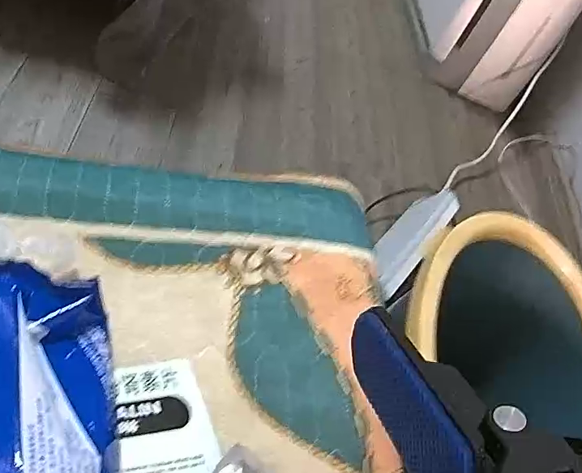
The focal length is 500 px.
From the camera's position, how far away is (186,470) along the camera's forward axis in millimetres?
216

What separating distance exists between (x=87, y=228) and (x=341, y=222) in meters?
0.176

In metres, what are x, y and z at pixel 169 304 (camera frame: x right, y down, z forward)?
(-0.069, 0.040, 0.283)

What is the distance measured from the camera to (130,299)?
0.274 m

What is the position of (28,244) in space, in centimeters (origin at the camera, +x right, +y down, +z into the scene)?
(-15.1, 0.7, 26.1)

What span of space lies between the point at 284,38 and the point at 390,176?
317mm

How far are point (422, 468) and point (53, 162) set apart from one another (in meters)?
0.283

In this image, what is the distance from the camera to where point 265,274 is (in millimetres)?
312

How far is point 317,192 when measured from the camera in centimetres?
36.5

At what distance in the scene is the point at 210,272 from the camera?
29.9cm

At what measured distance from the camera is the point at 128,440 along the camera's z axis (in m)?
0.215

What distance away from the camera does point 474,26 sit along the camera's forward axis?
860 mm

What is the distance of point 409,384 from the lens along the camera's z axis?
93 millimetres

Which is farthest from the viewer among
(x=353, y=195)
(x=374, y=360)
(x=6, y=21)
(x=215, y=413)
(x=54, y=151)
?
(x=6, y=21)

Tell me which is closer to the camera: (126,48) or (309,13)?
(126,48)

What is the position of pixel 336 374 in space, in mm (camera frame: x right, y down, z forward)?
(31, 84, 300)

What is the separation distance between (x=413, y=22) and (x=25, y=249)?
1.038 meters

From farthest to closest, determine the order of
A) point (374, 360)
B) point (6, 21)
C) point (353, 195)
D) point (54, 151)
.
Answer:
point (6, 21) > point (54, 151) > point (353, 195) > point (374, 360)

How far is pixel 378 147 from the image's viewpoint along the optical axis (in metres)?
0.796

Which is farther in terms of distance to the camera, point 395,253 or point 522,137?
point 522,137

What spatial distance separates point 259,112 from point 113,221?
18.87 inches

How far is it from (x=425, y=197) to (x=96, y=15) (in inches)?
23.93
